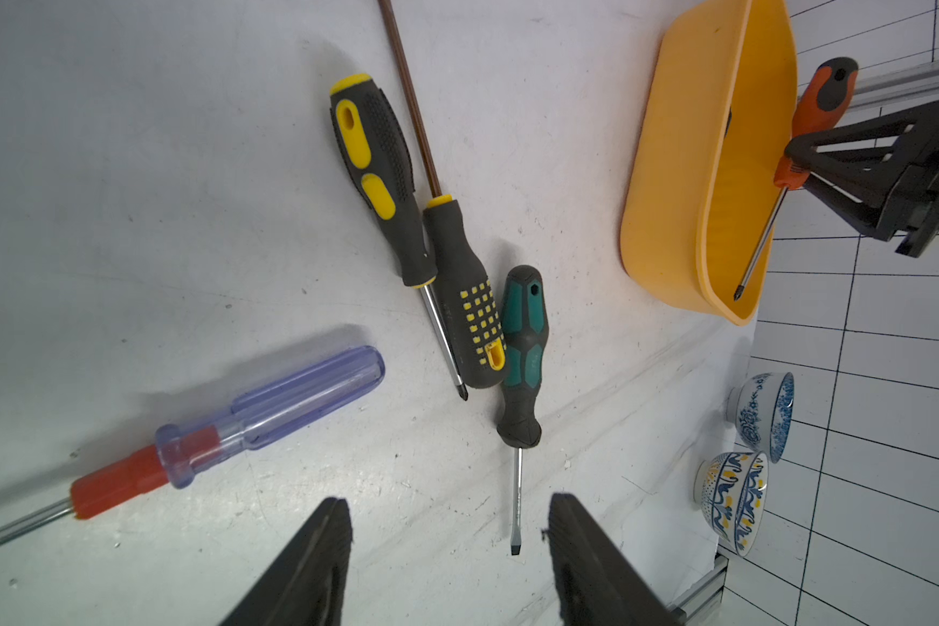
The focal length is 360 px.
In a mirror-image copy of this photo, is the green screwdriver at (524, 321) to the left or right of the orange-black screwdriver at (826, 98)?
right
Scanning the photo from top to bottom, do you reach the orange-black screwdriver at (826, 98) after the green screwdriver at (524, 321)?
no
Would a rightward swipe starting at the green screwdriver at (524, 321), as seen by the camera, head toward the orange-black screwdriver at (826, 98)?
yes
